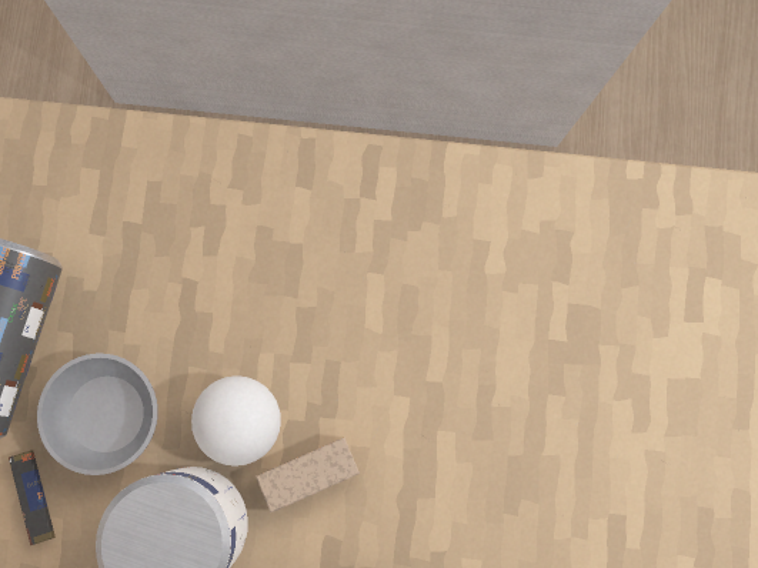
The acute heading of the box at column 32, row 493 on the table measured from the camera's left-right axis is 72 deg.
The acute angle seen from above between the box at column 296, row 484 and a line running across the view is 24 deg.
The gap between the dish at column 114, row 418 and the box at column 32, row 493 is 1.9 centimeters.
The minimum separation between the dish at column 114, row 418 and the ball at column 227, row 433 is 2.3 centimeters.
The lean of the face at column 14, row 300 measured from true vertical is 50 deg.
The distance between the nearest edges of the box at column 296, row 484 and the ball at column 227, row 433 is 0.9 centimeters.
